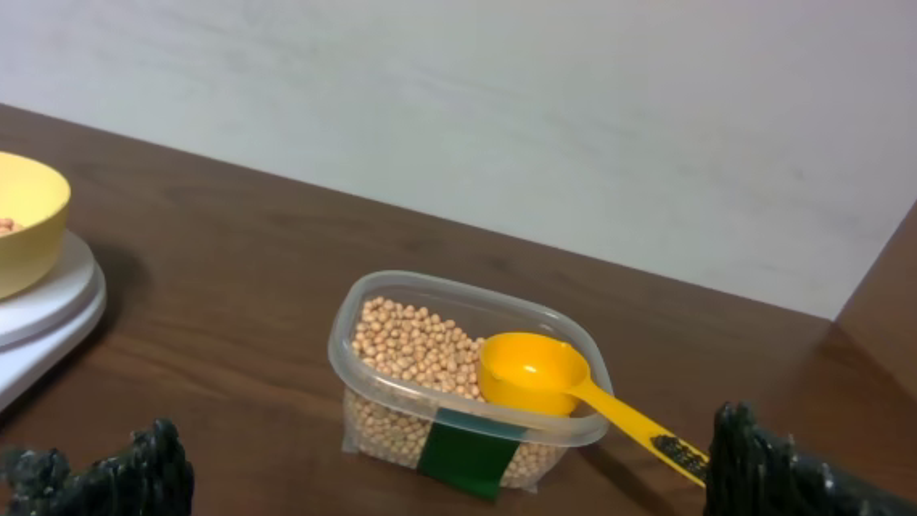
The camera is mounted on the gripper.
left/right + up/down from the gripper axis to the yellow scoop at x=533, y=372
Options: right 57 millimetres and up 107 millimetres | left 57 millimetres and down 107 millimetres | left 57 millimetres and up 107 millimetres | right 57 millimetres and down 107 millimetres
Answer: right 57 millimetres and down 107 millimetres
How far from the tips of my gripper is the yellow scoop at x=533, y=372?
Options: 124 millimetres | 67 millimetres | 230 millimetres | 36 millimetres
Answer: 230 millimetres
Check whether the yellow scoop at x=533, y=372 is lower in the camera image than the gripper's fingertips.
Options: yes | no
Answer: no
